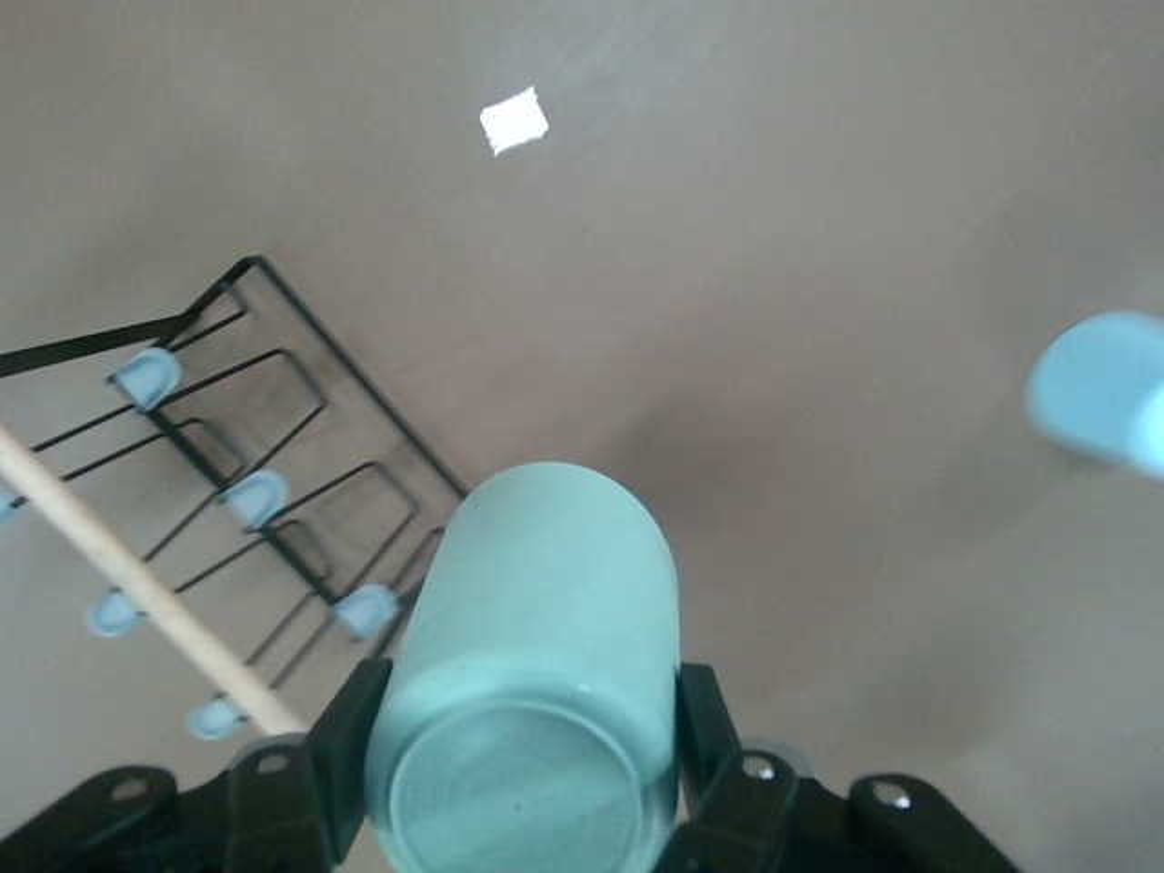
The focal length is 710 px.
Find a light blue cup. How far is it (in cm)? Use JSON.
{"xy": [522, 744], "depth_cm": 12.0}
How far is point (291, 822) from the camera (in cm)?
9.6
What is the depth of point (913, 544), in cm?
44.7
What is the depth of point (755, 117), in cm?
37.6
